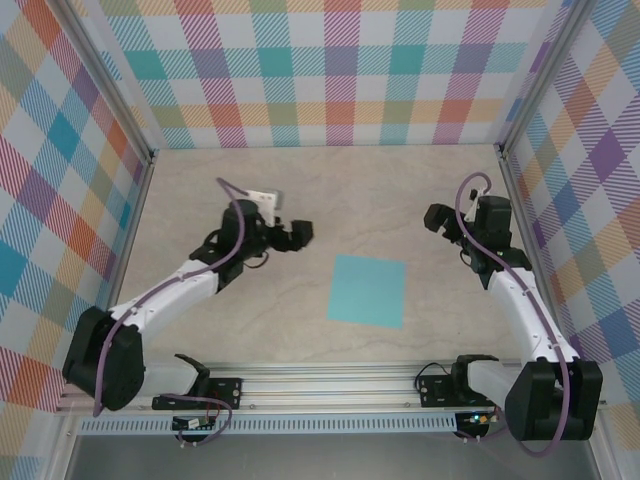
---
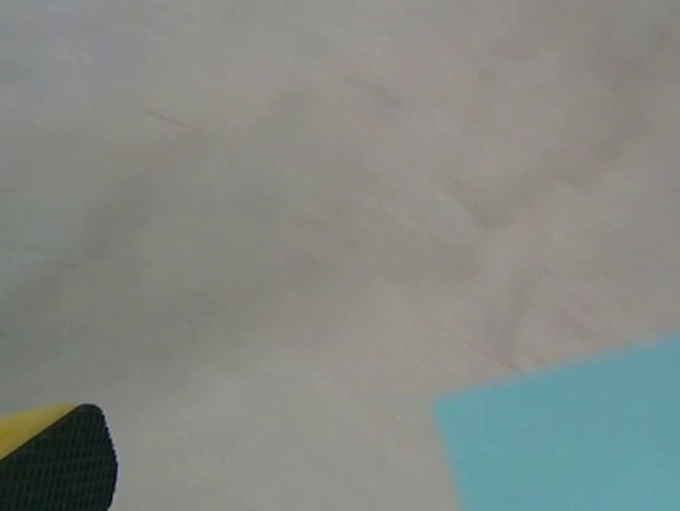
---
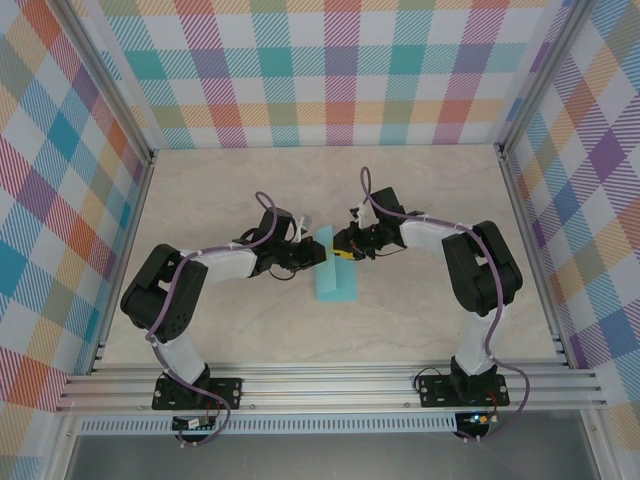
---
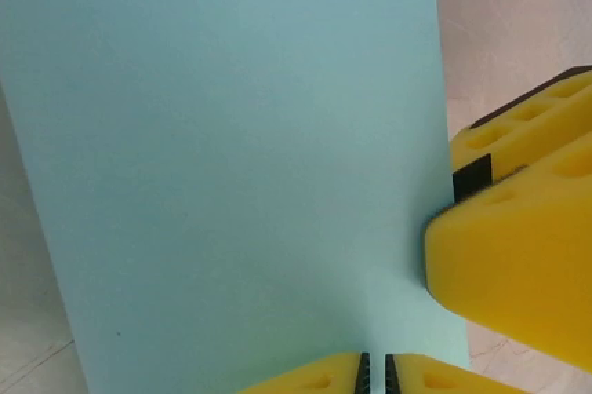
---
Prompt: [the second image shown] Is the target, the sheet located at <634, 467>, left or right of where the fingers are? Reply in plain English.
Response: To bring the tool in line with the sheet located at <634, 467>, nudge it right.

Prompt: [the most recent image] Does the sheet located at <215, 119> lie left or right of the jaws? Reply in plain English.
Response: To grasp the sheet located at <215, 119>, the jaws have to slide left.

